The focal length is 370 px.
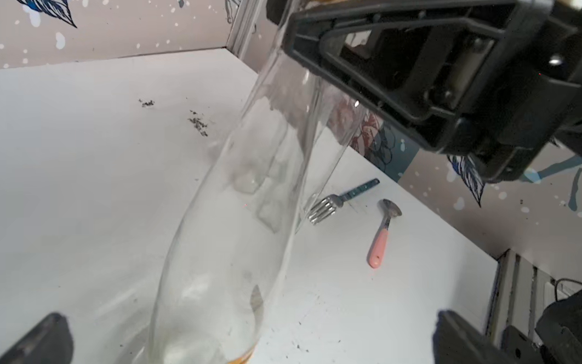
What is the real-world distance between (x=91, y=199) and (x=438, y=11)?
41.3cm

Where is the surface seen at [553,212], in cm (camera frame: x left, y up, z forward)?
(-43.9, -4.0, 69.9)

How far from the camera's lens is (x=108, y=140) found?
493mm

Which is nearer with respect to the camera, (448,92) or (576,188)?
(448,92)

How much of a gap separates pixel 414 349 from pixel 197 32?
2.328 ft

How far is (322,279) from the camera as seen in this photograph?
0.499m

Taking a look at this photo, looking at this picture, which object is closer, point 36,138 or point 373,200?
point 36,138

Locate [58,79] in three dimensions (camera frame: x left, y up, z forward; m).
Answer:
(0.371, 0.151, 0.535)

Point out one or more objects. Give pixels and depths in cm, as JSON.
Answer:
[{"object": "pink-handled spoon", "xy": [382, 234], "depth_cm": 60.6}, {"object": "fork", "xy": [337, 202], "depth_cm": 60.9}]

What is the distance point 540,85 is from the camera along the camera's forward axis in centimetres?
13.6

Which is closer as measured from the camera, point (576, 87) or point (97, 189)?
point (576, 87)

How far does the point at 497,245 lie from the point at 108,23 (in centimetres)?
83.2

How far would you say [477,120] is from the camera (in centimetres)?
15.7

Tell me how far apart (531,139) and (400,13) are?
0.067 metres

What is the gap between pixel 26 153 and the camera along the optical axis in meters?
0.419

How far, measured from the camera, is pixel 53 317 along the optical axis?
91 mm

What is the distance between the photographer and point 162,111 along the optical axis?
1.957ft

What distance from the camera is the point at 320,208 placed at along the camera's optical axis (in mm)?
592
